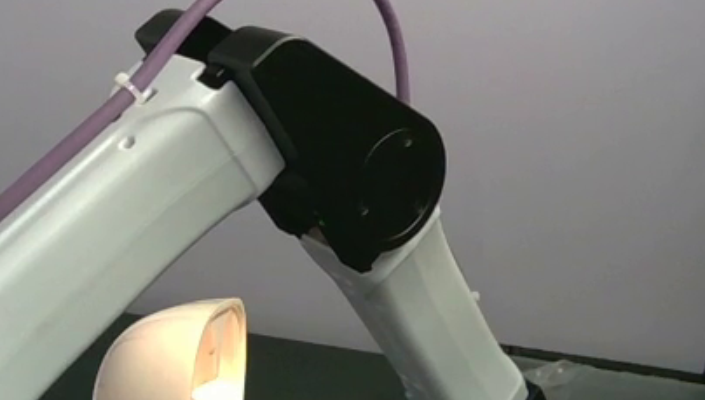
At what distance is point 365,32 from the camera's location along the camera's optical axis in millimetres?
771

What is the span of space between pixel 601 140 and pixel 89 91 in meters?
0.550

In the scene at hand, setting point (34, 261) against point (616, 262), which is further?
point (616, 262)

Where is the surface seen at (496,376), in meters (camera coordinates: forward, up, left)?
(0.451, -0.102, -0.082)

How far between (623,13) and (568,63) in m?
0.069

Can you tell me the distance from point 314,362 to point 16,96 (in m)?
0.450

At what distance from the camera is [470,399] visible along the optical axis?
0.441 m

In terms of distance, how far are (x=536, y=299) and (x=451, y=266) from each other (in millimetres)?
472

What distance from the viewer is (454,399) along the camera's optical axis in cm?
43.4

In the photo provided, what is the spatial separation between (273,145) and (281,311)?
1.944 ft

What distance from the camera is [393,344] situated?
1.326 feet

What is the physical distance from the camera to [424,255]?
0.372m

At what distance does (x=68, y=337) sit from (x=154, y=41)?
0.417ft

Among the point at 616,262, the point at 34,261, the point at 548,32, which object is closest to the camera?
the point at 34,261

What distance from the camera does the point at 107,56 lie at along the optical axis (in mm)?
813

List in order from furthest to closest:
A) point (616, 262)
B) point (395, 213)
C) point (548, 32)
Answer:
point (616, 262) > point (548, 32) > point (395, 213)

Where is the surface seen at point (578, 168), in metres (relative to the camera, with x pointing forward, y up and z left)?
(0.787, 0.033, -0.229)

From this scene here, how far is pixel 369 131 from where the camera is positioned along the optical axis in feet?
0.989

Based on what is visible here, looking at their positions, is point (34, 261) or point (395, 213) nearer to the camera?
point (34, 261)

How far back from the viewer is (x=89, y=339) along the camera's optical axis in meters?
0.269

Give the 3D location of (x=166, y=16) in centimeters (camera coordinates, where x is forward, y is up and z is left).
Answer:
(32.1, 7.9, 8.1)

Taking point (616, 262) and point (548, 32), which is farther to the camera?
point (616, 262)

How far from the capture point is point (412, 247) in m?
0.355
